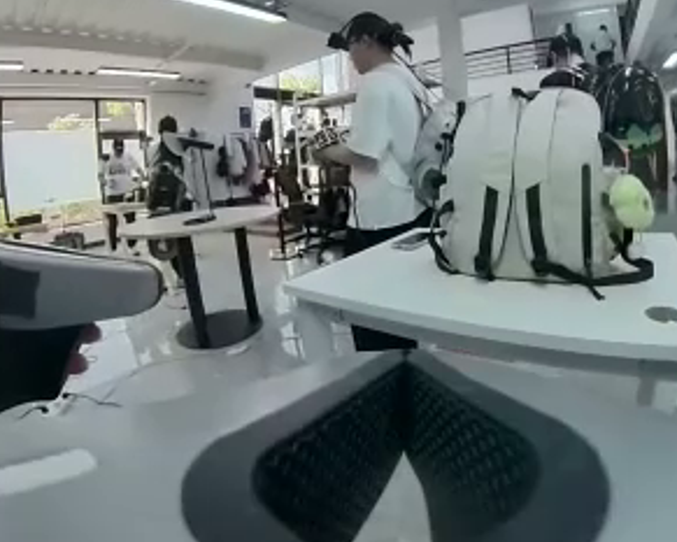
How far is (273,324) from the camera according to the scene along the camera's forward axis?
2392 mm

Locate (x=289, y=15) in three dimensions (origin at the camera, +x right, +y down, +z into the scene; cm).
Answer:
(-63.8, -267.1, 315.6)

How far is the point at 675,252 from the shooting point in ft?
1.831

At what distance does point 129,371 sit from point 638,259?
7.640 ft

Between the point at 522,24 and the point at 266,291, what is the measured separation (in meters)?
4.631

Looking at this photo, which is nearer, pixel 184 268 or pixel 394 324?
pixel 394 324

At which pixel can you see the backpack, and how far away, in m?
(533, 182), 0.548 m

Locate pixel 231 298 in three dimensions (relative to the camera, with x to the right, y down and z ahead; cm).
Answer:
(-82.6, 22.8, 280.2)

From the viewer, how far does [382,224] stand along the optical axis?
1.121 meters

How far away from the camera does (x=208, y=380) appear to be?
184.8 centimetres

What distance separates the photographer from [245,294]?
2446mm

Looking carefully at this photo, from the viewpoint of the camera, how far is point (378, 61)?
3.526 ft

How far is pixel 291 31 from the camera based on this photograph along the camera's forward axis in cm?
388.7

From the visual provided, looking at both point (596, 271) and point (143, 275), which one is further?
point (596, 271)

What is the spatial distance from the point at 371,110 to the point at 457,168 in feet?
1.469

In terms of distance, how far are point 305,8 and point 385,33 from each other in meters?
3.080

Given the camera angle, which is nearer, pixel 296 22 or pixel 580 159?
pixel 580 159

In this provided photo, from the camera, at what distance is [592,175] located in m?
0.496
